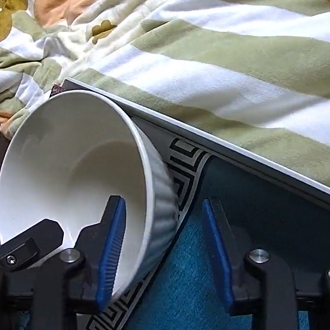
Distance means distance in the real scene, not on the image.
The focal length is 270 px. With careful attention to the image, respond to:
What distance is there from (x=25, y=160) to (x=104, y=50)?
398 mm

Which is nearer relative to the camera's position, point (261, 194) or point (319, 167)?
point (261, 194)

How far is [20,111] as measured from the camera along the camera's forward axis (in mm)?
644

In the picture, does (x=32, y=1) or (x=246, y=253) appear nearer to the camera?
(x=246, y=253)

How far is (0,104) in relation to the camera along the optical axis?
67.0 centimetres

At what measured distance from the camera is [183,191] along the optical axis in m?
0.160

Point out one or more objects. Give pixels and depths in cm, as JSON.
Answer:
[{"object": "bowl", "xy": [79, 171], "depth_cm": 18.1}]

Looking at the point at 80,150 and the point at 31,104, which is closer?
the point at 80,150

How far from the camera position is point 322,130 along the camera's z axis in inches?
11.27

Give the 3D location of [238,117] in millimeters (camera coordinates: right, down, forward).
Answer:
(98, -61, 343)

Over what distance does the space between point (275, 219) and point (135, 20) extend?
1.618ft

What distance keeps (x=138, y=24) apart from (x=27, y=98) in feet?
1.228

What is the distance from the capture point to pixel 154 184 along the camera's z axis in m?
0.116

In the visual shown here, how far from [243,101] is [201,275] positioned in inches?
9.95

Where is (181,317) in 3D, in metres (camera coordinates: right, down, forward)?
(0.010, 0.095, 0.148)

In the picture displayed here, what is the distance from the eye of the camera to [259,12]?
34.9 centimetres

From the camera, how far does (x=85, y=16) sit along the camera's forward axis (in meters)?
0.569

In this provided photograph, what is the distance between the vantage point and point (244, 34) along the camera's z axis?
349 mm
